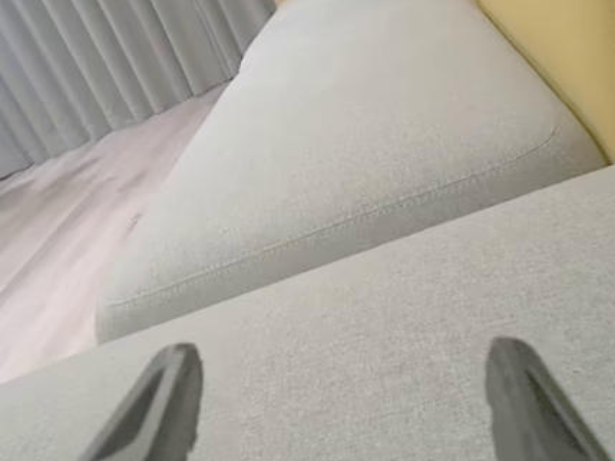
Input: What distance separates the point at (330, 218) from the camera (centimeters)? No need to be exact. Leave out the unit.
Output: 70
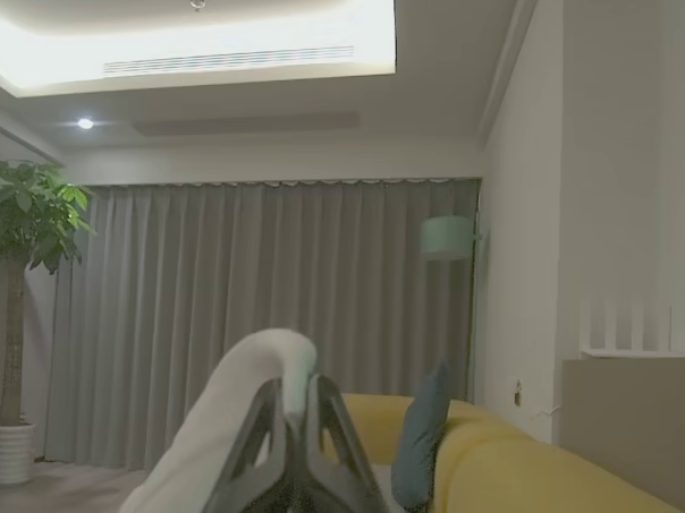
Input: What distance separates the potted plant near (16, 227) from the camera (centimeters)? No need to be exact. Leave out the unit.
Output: 323
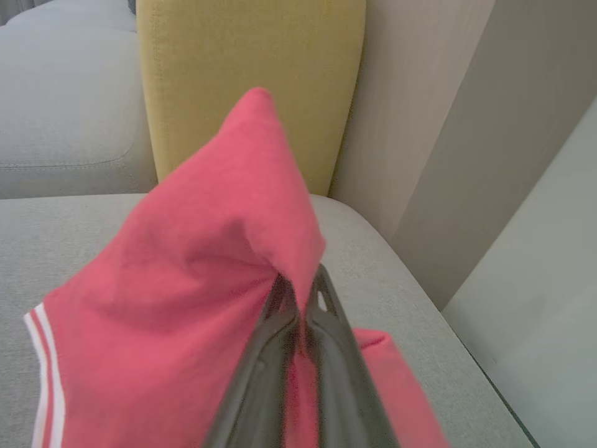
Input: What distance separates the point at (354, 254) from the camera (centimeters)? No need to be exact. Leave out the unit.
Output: 36
